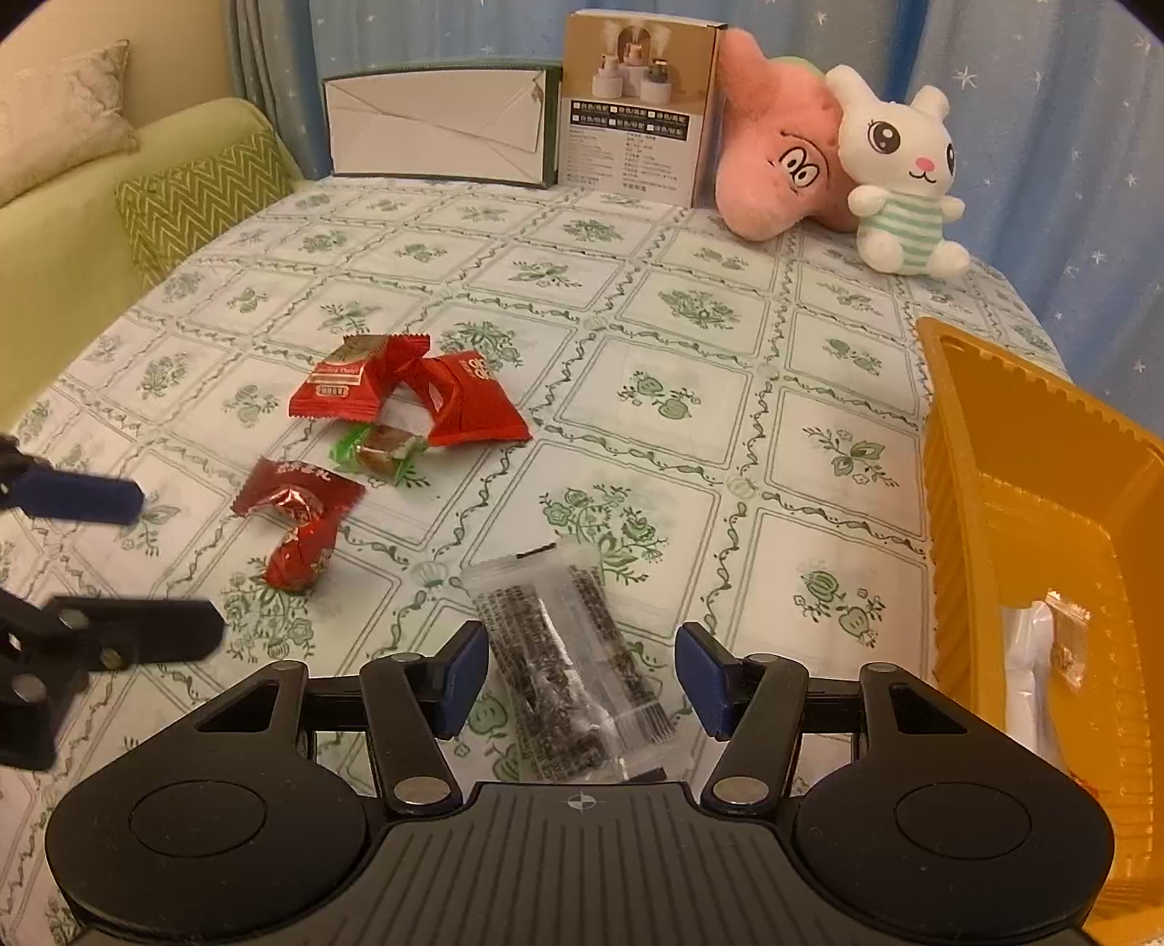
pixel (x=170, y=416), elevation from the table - 0.0 inches
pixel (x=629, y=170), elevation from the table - 0.9 inches
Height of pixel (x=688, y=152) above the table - 2.0 inches
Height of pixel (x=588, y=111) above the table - 3.0 inches
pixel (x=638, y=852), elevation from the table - 4.4 inches
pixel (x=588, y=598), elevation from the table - 0.8 inches
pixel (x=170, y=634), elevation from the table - 2.3 inches
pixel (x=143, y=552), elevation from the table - 0.0 inches
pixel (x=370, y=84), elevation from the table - 4.3 inches
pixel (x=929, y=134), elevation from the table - 5.2 inches
